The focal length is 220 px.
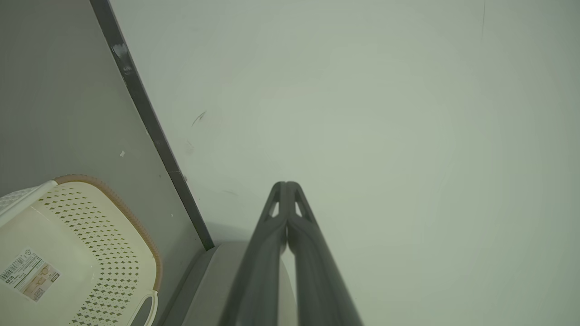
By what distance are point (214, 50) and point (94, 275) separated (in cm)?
55.5

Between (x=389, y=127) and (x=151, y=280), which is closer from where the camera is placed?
(x=151, y=280)

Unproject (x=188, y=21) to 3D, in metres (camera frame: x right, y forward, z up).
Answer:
(-0.229, 0.493, 0.309)

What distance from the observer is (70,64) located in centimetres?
43.2

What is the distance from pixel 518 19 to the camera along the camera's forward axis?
393 mm

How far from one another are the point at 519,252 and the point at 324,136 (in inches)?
28.14

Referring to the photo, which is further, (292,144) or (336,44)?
(292,144)

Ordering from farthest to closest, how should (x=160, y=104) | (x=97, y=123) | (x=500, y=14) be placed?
1. (x=160, y=104)
2. (x=97, y=123)
3. (x=500, y=14)

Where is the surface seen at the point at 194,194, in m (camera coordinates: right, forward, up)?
(-0.318, 0.737, -0.130)

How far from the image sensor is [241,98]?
1.853ft

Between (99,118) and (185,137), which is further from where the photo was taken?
(185,137)

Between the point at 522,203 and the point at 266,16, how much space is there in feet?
2.659

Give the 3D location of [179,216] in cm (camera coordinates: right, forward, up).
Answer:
(-37.1, 74.1, -20.5)

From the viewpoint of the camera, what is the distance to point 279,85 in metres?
0.538

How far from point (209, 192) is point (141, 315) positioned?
367mm

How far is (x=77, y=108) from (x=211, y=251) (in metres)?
0.552

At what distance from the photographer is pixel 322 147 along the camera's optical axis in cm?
59.7

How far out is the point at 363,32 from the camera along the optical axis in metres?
0.455

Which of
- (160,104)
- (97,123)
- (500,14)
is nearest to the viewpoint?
(500,14)

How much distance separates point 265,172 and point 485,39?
1.947 feet

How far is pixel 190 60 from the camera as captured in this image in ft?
1.756

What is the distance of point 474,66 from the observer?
44.3 centimetres

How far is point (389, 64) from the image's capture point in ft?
1.552
